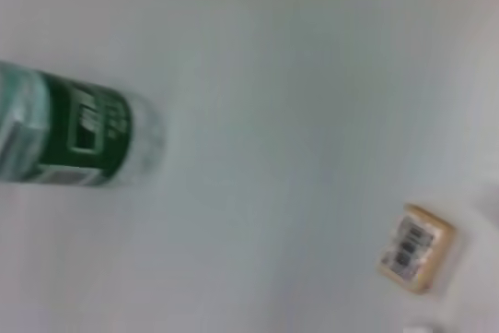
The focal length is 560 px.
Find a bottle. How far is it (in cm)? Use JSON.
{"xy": [67, 132], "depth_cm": 27.9}
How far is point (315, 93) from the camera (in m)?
0.29
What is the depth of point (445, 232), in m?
0.23
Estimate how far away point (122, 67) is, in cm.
37.0
